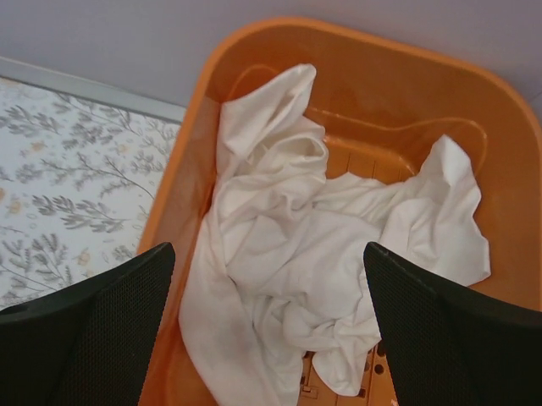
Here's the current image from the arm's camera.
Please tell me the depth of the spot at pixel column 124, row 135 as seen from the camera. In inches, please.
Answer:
Looks like 15.8 inches.
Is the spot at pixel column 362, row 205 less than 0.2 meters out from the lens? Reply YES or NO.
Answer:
NO
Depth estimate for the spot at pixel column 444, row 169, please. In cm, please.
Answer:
Roughly 28.7 centimeters.
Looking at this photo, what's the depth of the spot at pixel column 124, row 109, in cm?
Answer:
The camera is 41.3 centimeters from the spot at pixel column 124, row 109.
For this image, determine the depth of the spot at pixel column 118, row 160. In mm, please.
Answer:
About 393 millimeters.
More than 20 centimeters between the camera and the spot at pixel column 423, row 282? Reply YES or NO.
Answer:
NO
